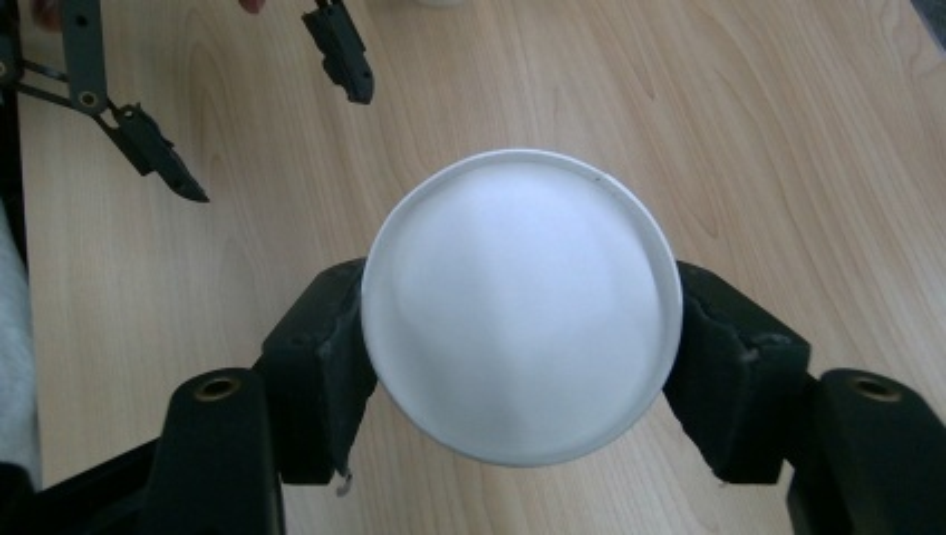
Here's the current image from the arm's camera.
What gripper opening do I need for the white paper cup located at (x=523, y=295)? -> 0.054 m or so.
